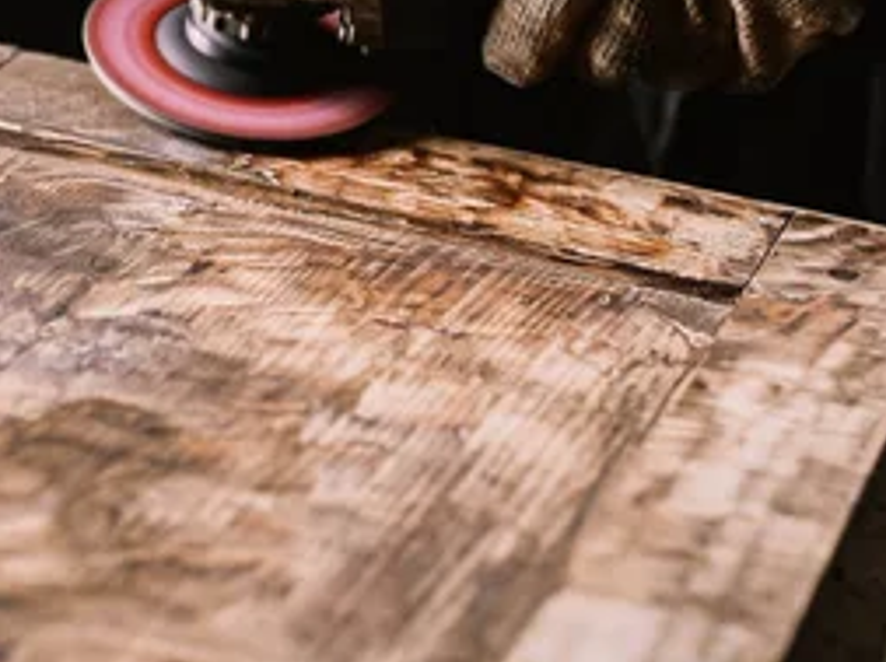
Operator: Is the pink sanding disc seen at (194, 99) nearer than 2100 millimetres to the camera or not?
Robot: yep
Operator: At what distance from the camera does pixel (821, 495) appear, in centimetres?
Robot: approximately 105.4 centimetres
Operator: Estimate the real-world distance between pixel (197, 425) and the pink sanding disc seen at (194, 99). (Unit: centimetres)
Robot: approximately 23.2 centimetres
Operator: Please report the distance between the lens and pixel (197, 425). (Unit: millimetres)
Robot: approximately 1092 millimetres
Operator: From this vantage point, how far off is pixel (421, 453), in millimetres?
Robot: approximately 1079 millimetres
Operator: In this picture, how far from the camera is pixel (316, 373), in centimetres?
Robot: approximately 112.3 centimetres
